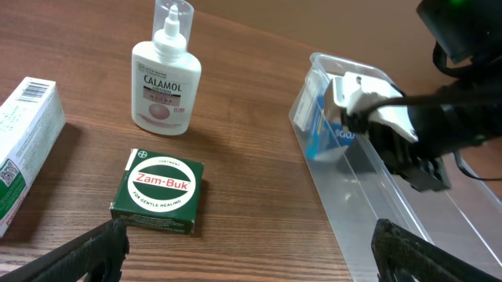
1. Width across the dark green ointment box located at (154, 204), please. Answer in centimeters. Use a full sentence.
The span of the dark green ointment box located at (154, 204) from edge to edge is 6 centimeters.
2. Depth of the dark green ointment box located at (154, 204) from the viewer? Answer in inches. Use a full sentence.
The dark green ointment box located at (154, 204) appears at a camera distance of 8 inches.
